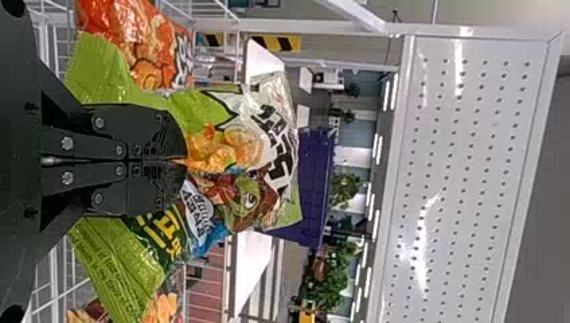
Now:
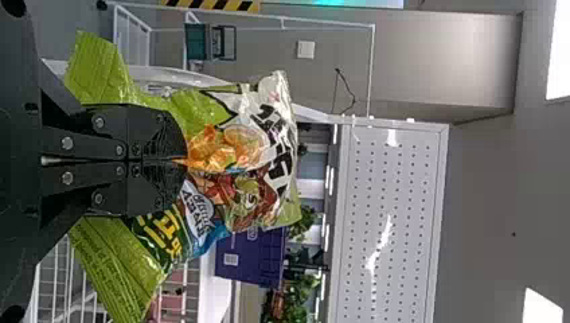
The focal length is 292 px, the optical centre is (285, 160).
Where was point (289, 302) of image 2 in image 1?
[330, 266]
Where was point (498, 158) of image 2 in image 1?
out of view
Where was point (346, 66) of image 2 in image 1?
[404, 12]
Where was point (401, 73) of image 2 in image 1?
[472, 17]
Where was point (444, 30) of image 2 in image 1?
out of view
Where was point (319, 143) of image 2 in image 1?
[367, 110]
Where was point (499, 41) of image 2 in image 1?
out of view
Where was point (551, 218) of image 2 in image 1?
out of view
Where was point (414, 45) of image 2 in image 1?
out of view
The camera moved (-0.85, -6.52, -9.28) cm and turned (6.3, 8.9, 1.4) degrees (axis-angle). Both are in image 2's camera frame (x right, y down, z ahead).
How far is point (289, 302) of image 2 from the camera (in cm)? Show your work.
In image 1: (330, 266)
Lens distortion: small
Without the rotation = (330, 266) rotated by (-6.3, -8.9, -1.4) degrees = (288, 302)
Shift in x = 288 - 289 = -1 px, too small to triangulate
Depth by eye ≈ 790.8 cm
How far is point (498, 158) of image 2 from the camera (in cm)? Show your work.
In image 1: out of view, so can't triangulate
Depth by eye ≈ 219.6 cm
